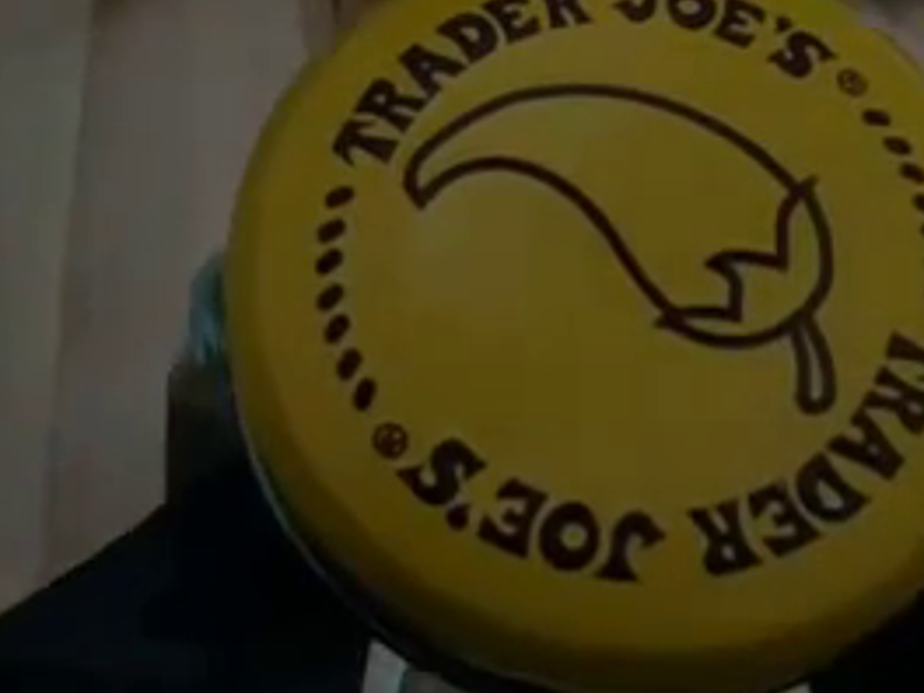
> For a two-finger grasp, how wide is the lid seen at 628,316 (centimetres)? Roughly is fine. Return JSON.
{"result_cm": 5}
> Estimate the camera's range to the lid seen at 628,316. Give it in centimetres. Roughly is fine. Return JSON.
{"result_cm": 7}
